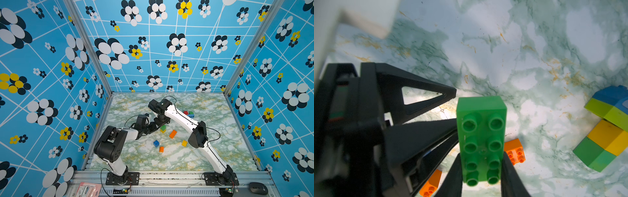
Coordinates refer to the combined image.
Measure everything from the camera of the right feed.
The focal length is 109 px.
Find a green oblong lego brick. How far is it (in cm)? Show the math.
Position in the image: (481, 137)
Edges: (481, 96), (484, 181)
Apparent size = √((484 − 481)² + (181 − 96)²) = 85 px
Real size ≈ 6.3 cm
Depth = focal length × real size ÷ apparent size = 109 × 6.3 ÷ 85 = 8.1 cm
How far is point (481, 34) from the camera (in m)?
0.143
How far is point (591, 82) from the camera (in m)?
0.172
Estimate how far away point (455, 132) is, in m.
0.093
